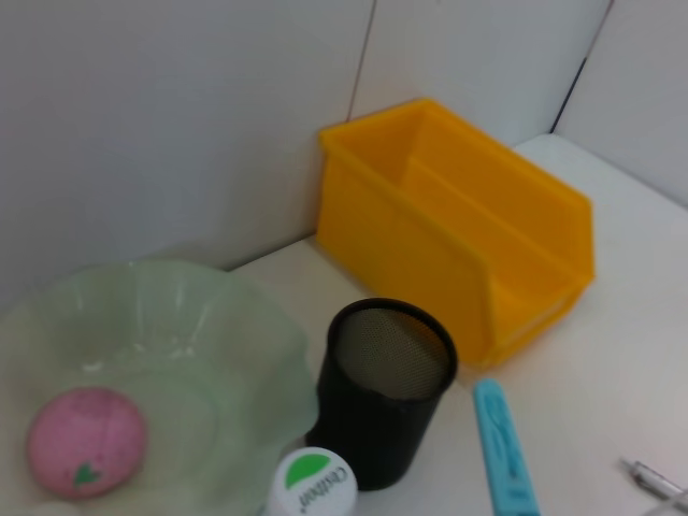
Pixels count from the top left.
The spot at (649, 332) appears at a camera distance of 61.5 cm.
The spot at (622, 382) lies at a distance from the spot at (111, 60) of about 46.9 cm.
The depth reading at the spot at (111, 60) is 38.3 cm.
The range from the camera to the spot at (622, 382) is 56.2 cm.
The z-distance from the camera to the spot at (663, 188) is 80.6 cm.
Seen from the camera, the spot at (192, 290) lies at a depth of 49.4 cm.
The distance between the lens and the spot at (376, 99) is 57.7 cm.
